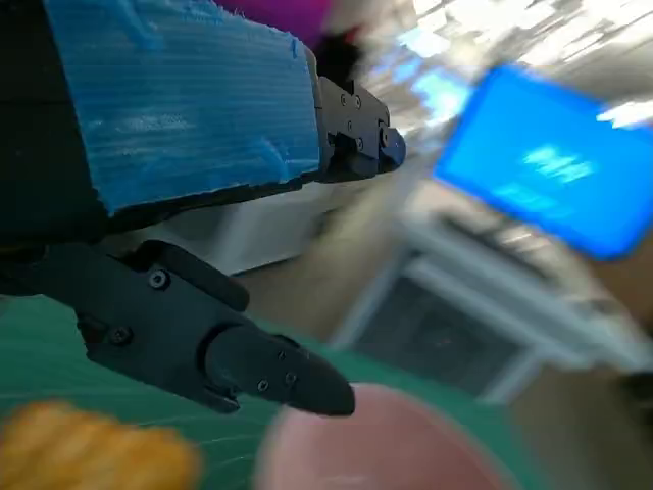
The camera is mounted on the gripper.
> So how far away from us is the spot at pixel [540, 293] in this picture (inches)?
40.9 inches
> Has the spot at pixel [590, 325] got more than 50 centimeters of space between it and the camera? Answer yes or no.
yes
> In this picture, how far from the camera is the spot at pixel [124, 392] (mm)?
308 millimeters
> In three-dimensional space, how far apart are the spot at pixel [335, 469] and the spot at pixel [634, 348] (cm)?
103.5 centimeters
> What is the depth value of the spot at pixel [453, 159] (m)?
1.133 meters
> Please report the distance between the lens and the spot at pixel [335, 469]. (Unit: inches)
11.9 inches
